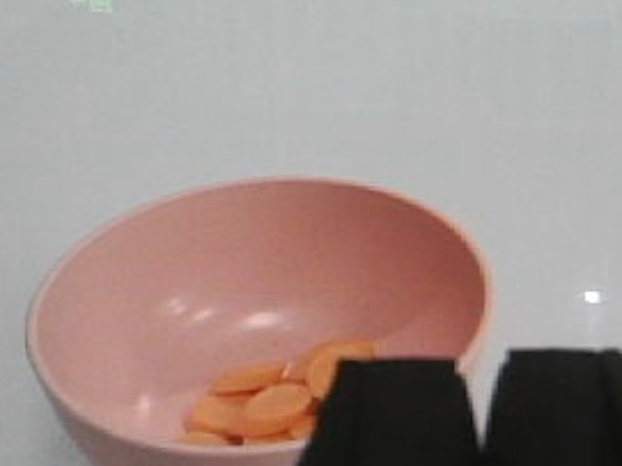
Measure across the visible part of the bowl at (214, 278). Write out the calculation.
Real span ~ 13.2 cm
Opposite edges: (78, 446), (415, 204)
Span in the image = sqrt((415 - 78)**2 + (446 - 204)**2) = 415 px
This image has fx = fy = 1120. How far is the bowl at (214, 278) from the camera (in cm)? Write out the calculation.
Distance = focal length * real span / span in the image = 1120 * 13.2 / 415 = 35.6 cm
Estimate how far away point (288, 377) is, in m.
0.367
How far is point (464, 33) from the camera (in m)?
0.644
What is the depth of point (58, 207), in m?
0.475
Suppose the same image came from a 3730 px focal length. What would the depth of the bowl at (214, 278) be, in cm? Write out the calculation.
Distance = focal length * real span / span in the image = 3730 * 13.2 / 415 = 118.6 cm
